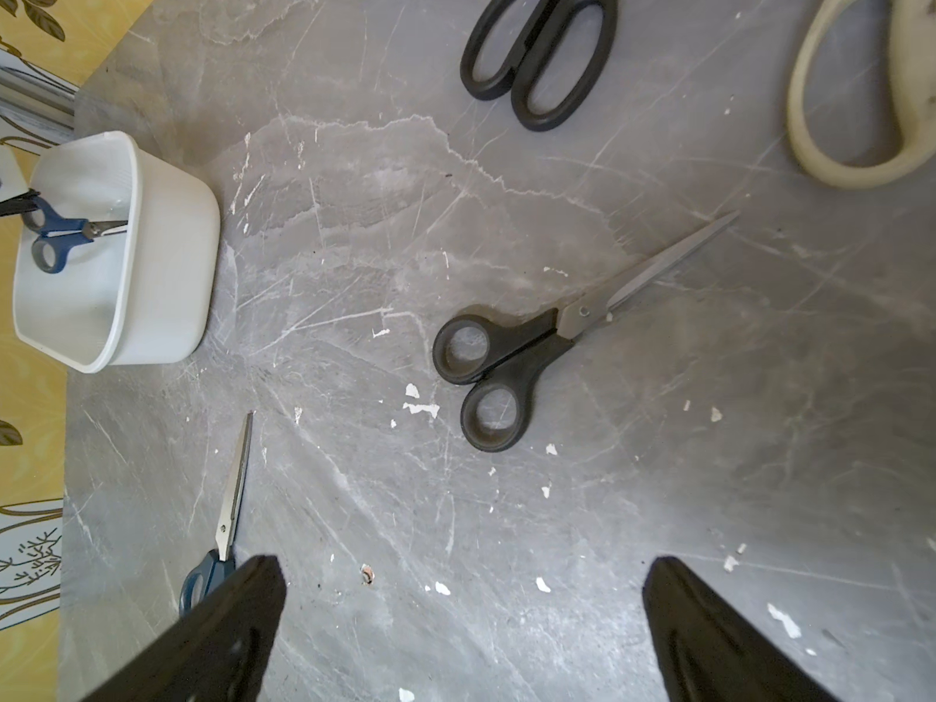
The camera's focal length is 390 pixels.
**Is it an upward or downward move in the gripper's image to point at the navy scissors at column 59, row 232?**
Up

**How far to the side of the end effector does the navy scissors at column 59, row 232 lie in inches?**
Left: 13.4 in

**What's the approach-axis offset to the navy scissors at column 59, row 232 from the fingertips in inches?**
11.0 in

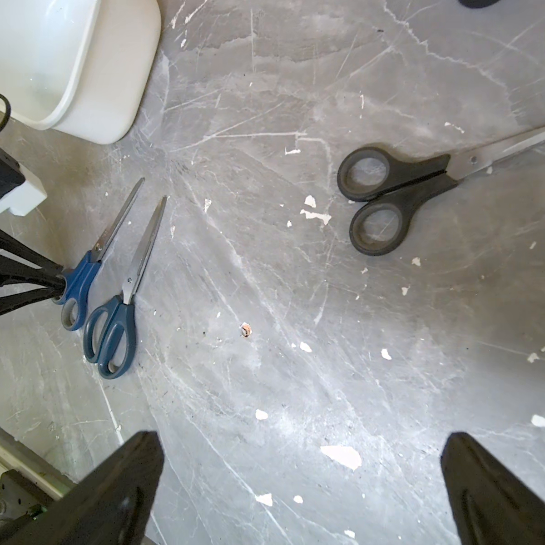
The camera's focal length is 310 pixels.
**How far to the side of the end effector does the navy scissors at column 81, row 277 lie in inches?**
Left: 8.8 in

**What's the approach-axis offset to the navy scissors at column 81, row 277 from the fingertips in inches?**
8.7 in

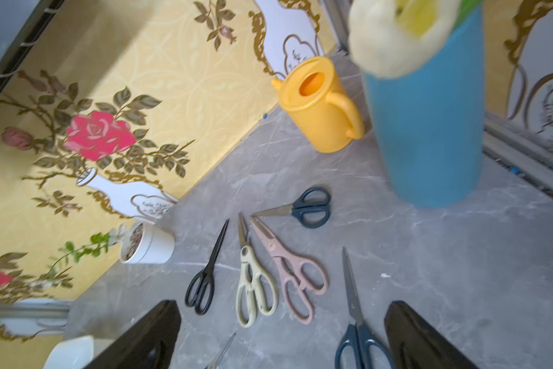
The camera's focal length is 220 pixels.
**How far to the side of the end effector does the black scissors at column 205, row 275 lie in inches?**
Left: 5.6 in

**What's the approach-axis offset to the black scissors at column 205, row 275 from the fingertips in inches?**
10.3 in

